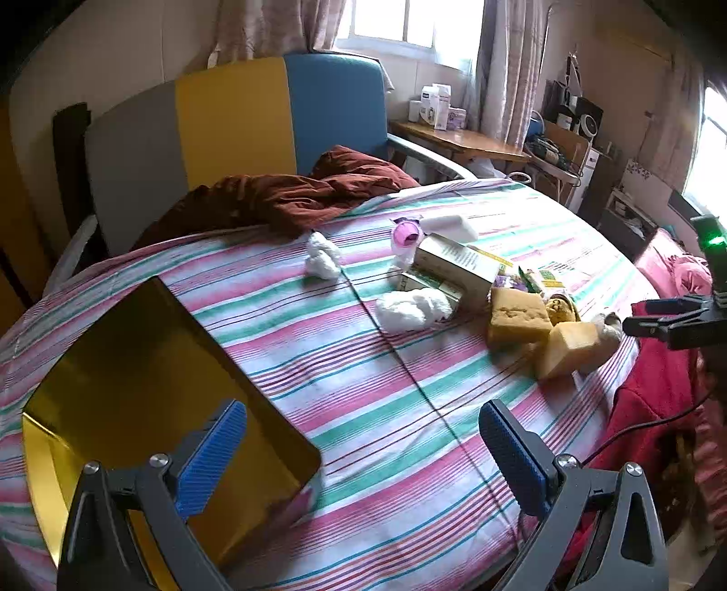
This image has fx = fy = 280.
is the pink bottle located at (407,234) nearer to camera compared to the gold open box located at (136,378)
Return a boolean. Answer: False
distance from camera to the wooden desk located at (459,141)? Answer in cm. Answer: Roughly 92.6 cm.
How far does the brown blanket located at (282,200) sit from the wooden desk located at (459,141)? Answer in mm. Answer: Roughly 935 mm.
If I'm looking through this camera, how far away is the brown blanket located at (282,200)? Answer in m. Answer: Roughly 0.374 m.
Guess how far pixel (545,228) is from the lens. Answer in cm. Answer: Roughly 50.5 cm.
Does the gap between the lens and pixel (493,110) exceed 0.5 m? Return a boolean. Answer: True
